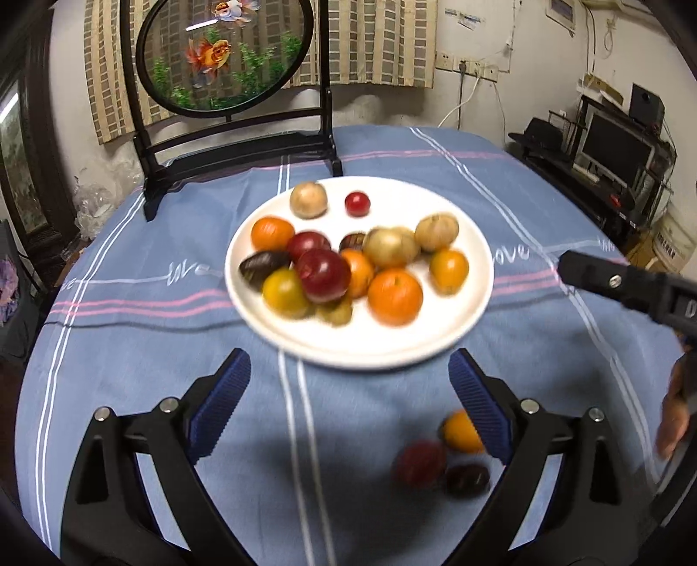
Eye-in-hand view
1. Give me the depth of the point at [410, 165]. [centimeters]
Roughly 42.7 centimeters.
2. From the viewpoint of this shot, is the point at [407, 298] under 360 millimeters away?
Yes
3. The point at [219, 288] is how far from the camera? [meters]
About 0.230 meters.
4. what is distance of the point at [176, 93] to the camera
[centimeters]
Looks like 29.6 centimeters.
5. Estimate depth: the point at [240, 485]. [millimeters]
It's 126 millimeters away.
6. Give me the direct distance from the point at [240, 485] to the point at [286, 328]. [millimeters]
127 millimeters or so.
